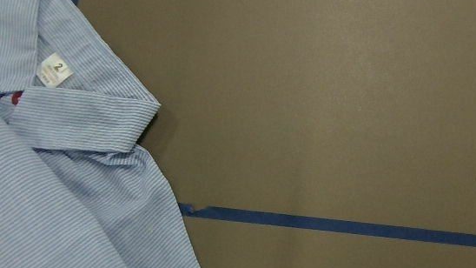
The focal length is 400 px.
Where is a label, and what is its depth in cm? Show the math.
Pixel: (53, 70)
Endpoints: (40, 80), (64, 62)
Size in the image = sqrt((64 - 40)^2 + (80 - 62)^2) = 30 px
True size ≈ 2.4 cm
Distance from the camera = focal length * true size / size in the image = 400 * 2.4 / 30 = 32.0 cm
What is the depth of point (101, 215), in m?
0.302
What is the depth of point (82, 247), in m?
0.277
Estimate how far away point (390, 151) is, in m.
0.336
